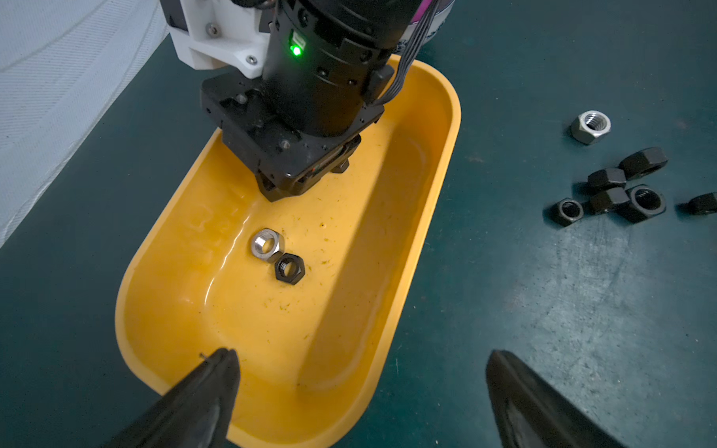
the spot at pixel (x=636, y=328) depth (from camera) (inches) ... 7
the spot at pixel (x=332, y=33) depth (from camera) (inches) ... 4
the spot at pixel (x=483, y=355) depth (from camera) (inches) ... 7
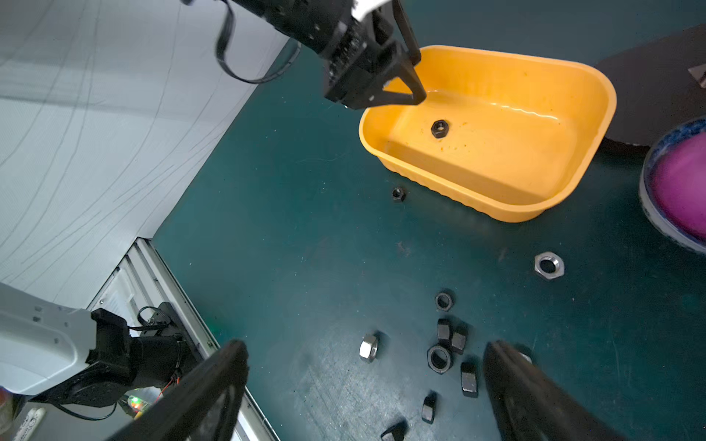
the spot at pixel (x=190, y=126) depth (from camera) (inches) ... 21
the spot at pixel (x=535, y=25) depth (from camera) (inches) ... 15
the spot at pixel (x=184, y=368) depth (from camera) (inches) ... 15
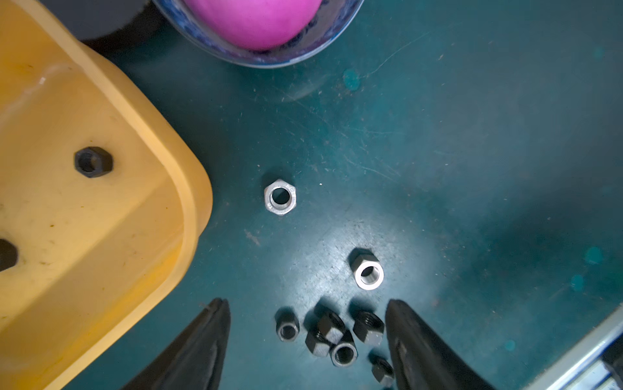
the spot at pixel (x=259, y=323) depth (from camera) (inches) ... 7
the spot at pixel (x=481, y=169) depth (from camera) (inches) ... 7
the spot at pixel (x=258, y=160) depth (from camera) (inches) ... 7
